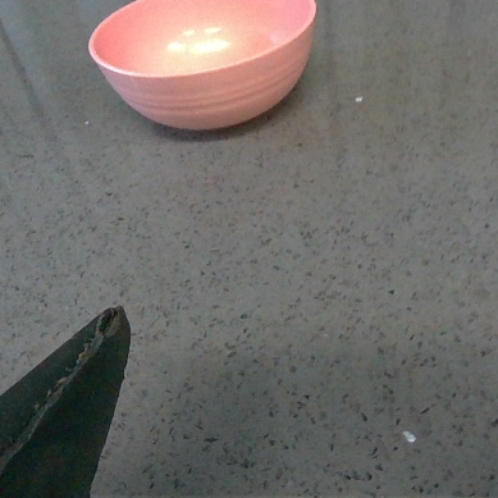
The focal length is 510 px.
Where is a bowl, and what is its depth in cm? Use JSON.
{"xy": [204, 49], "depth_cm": 36.3}
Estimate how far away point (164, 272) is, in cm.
23.1
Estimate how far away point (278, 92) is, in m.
0.29
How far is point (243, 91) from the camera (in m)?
0.27
